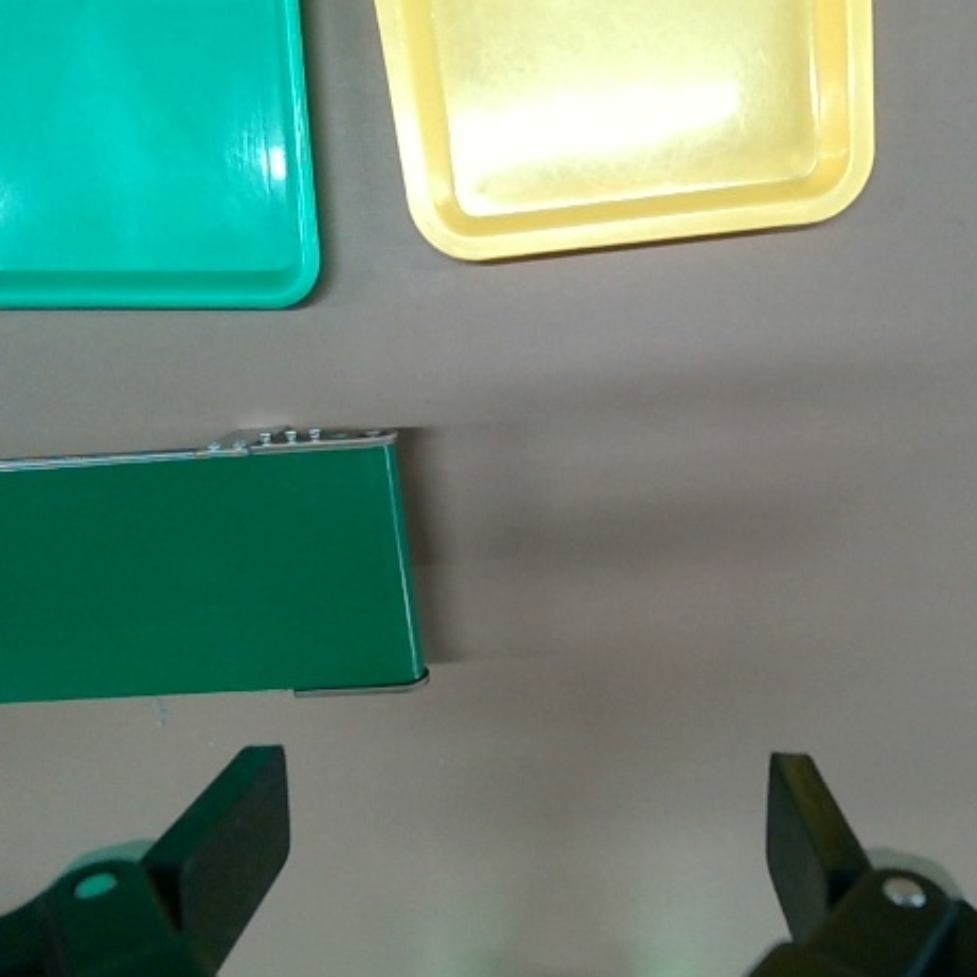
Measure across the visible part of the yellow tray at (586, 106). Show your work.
Real size ~ 26.7 cm
Edges: (394, 112), (872, 112)
Size in pixels = 872 - 394 = 478 px
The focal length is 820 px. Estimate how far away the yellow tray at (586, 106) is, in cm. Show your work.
Distance from the camera = focal length * real size / size in pixels = 820 * 26.7 / 478 = 45.8 cm
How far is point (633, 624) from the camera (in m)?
0.56
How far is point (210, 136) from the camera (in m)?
0.48
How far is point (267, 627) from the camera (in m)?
0.49
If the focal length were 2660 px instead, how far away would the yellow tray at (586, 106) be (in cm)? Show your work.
Distance from the camera = focal length * real size / size in pixels = 2660 * 26.7 / 478 = 148.6 cm
